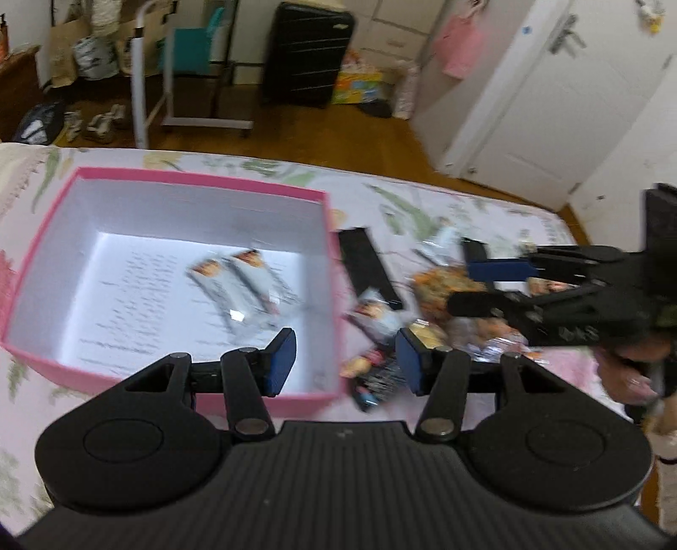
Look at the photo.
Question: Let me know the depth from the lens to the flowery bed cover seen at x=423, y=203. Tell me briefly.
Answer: 55.1 centimetres from the camera.

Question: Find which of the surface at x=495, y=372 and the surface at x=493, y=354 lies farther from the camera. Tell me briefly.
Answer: The surface at x=493, y=354, by depth.

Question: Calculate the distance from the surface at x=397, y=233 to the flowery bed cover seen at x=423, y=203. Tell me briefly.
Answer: 11.9 centimetres

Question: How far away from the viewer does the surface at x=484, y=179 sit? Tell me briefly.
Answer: Roughly 150.0 centimetres.

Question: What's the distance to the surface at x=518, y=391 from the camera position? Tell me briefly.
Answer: Somewhere near 6.9 centimetres.

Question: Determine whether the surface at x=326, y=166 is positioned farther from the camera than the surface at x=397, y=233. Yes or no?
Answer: yes

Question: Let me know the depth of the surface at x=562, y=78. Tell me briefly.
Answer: Around 97.8 centimetres.

